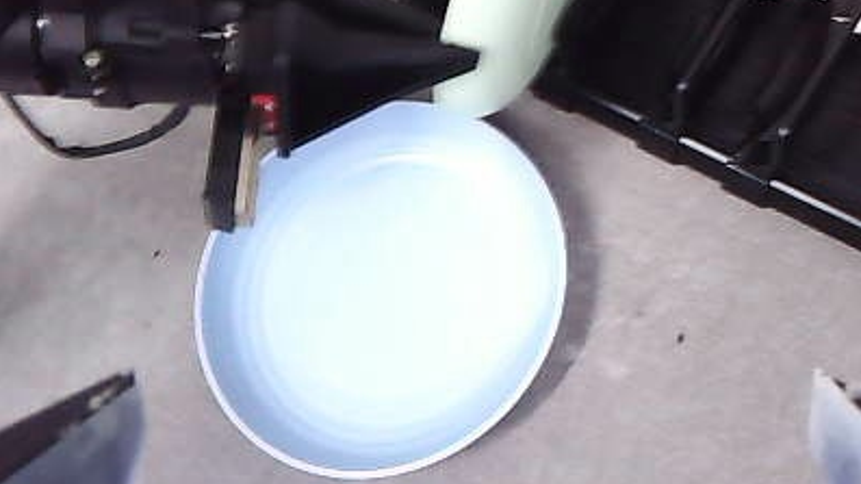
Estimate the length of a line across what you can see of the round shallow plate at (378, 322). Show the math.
Actual span ≈ 19.9 cm
Edge pixels: (207, 372), (557, 219)
Apparent span = √((557 − 207)² + (372 − 219)²) = 382 px
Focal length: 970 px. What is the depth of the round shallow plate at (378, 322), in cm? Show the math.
Distance from the camera = focal length × actual span ÷ apparent span = 970 × 19.9 ÷ 382 = 50.5 cm
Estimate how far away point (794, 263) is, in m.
0.479
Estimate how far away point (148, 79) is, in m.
0.347
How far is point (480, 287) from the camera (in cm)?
51.2
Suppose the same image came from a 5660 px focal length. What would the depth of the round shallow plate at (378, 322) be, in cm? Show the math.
Distance from the camera = focal length × actual span ÷ apparent span = 5660 × 19.9 ÷ 382 = 294.9 cm
